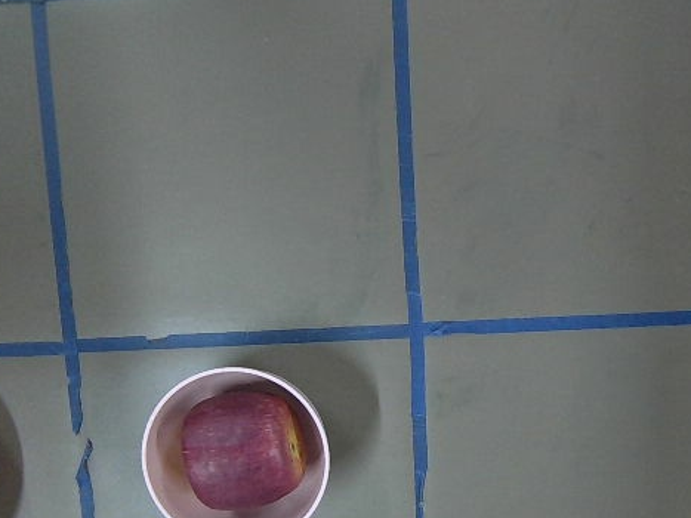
* **the apple physical width:** 0.073 m
* **the apple depth (from camera):** 0.423 m
